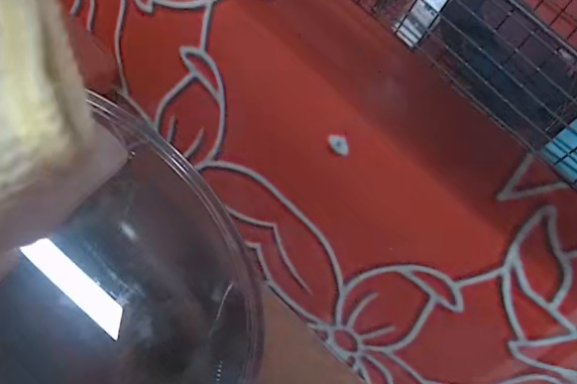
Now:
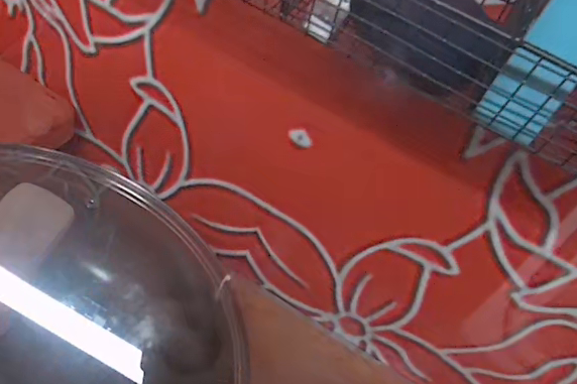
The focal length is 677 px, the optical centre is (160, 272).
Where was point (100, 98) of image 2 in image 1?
[145, 59]
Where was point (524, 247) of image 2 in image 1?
[531, 299]
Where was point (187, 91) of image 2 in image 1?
[235, 72]
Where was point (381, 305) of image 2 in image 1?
[379, 326]
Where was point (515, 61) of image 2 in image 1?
out of view
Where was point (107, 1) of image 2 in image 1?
out of view
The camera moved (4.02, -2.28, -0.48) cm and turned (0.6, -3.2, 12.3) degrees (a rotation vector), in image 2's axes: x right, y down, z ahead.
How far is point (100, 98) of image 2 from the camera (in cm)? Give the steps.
Same point in image 1: (145, 59)
Lens distortion: small, but non-square pixels can throw off triangulation
Depth ≈ 64.5 cm
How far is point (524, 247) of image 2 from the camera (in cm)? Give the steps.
Same point in image 1: (531, 299)
Lens distortion: small
Without the rotation = (531, 299) rotated by (-0.6, 3.2, -12.3) degrees = (579, 221)
Shift in x = 579 − 524 = 55 px
Pixels from centre = 579 − 160 = 419 px
Depth = (focal length × move right − pixels from centre × move ahead) / shift = (677 × 4.02 − 419 × (-0.48)) / 55 = (2721.54 − (-201.12)) / 55 = 2922.66 / 55 = 53.1 cm
